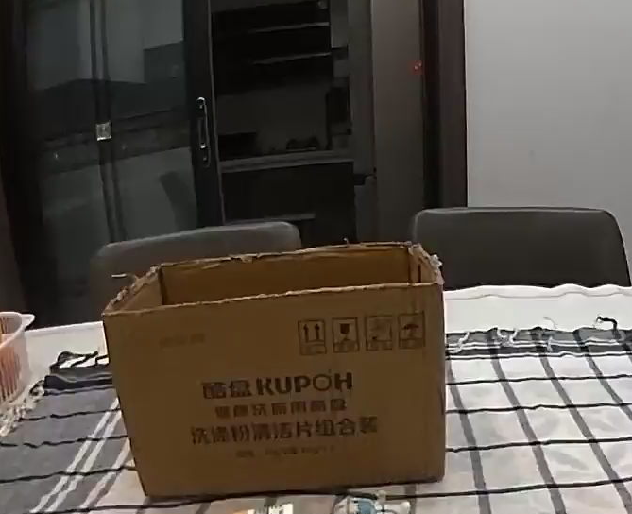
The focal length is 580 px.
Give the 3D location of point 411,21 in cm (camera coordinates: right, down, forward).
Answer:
(26.9, -77.2, 175.9)

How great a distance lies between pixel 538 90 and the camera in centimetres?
154.8

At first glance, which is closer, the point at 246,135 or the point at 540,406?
the point at 540,406

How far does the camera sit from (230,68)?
3.36m

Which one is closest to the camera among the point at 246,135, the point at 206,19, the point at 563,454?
the point at 563,454

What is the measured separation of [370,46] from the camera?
1794mm

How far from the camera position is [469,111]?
5.183 ft

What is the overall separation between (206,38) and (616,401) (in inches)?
61.48

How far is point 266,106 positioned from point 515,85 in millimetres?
2159

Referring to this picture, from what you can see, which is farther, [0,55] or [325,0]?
[325,0]

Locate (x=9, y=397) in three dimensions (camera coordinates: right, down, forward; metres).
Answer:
(-0.385, 0.146, 0.638)

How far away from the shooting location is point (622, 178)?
1580 mm

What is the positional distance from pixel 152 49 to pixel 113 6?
21.7cm

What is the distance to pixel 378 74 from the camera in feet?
5.94

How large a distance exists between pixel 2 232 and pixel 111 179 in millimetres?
438

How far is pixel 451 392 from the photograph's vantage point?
1.761ft

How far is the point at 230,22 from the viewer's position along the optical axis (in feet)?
10.58

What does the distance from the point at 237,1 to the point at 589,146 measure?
215.5 centimetres

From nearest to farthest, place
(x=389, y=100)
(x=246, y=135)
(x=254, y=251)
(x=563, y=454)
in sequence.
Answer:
(x=563, y=454), (x=254, y=251), (x=389, y=100), (x=246, y=135)

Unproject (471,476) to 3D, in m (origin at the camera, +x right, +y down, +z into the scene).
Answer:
(0.115, 0.162, 0.400)

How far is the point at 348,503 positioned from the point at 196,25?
1624mm

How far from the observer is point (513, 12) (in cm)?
150.4

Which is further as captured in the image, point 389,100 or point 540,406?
point 389,100
